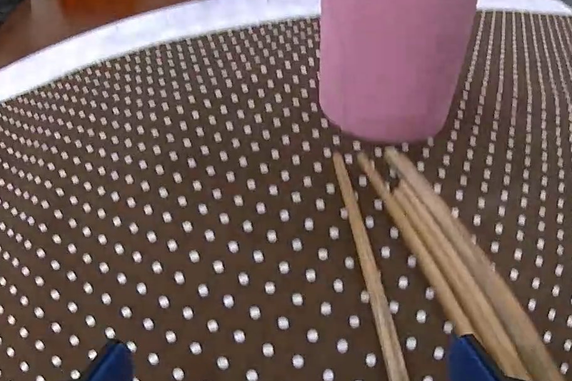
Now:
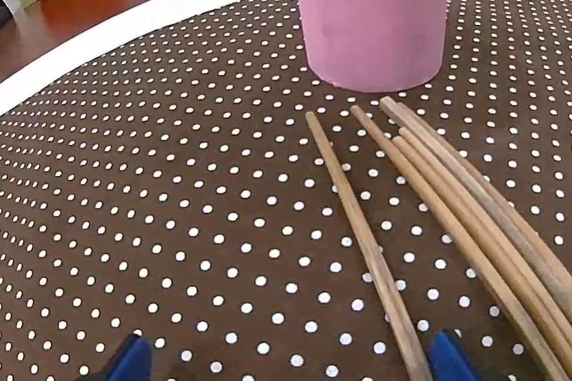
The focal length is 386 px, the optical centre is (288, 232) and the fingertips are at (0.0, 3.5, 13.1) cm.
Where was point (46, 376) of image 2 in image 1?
[36, 375]
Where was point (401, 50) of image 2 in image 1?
[410, 106]
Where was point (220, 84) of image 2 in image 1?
[232, 109]
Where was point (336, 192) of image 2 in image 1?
[333, 237]
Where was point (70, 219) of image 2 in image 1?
[70, 222]
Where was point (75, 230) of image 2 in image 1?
[75, 234]
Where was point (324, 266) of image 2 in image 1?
[315, 306]
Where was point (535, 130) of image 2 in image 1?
[524, 197]
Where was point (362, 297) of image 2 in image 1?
[347, 338]
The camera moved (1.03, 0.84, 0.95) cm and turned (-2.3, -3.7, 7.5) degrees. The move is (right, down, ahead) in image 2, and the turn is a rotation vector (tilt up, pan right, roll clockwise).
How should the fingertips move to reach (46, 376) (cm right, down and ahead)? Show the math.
In image 1: (36, 375)
Lens distortion: noticeable, but triangulation still works here
With the camera's turn undone = (36, 375) rotated by (2.3, 3.7, -7.5) degrees = (92, 381)
Shift in x = 92 - 46 = 46 px
Pixels from centre = 92 - 288 = -196 px
Depth = (focal length * move right - pixels from centre * move ahead) / shift = (386 * 1.03 - (-196) * 0.95) / 46 = (397.58 - (-186.2)) / 46 = 583.78 / 46 = 12.7 cm
Right of the camera ~ -9.9 cm
Down from the camera ~ 5.9 cm
Offset = (right, down, depth) - fingertips = (-9.9, 5.9, 12.7) - (0.0, 3.5, 13.1) = (-9.9, 2.4, -0.4) cm
If I closed now, would that point be between the fingertips? no
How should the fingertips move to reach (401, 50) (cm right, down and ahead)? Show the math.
In image 1: (410, 106)
Lens distortion: too large to triangulate
Estimated depth ~ 16.7 cm
Right of the camera ~ 5.5 cm
Down from the camera ~ -8.9 cm
Offset = (right, down, depth) - fingertips = (5.5, -8.9, 16.7) - (0.0, 3.5, 13.1) = (5.5, -12.4, 3.6) cm
If I closed now, would that point be between the fingertips? no
